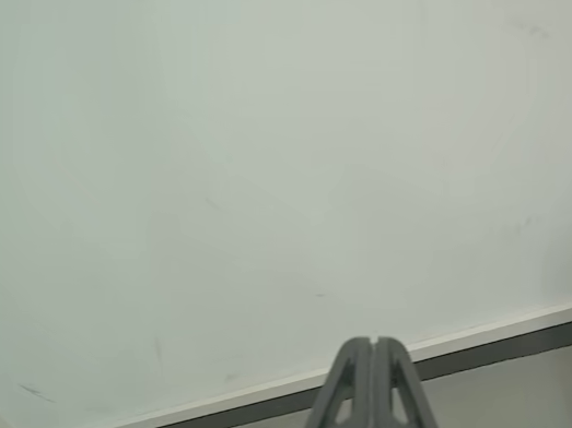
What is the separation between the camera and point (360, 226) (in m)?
0.70

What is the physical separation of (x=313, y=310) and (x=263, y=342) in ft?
0.34

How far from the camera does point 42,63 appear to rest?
0.70 meters

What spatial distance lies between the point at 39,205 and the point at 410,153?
1.624 ft

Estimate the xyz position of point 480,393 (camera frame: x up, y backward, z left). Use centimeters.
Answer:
(-25.5, -71.1, -27.7)

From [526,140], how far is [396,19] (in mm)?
199

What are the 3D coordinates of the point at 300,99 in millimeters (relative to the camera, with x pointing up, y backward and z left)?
(129, -656, -18)

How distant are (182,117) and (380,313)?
36.0 cm

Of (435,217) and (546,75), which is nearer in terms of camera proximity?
(546,75)

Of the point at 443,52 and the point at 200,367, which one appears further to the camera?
the point at 200,367

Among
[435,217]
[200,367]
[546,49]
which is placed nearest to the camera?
[546,49]

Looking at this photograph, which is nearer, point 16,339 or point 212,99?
point 212,99

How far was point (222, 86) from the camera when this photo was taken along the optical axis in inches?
26.34

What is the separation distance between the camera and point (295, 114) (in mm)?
663

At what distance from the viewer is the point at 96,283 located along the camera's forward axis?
82.5 centimetres

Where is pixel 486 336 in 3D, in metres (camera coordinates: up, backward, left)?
(-0.171, -0.718, -0.283)

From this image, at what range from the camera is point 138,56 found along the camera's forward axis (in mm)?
676

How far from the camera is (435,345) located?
2.444 feet

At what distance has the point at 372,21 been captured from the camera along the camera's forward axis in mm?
606

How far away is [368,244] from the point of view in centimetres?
71.1

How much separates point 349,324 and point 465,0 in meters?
0.44

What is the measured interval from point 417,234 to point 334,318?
0.18m

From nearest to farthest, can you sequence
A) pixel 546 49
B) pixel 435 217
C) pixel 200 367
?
pixel 546 49 < pixel 435 217 < pixel 200 367
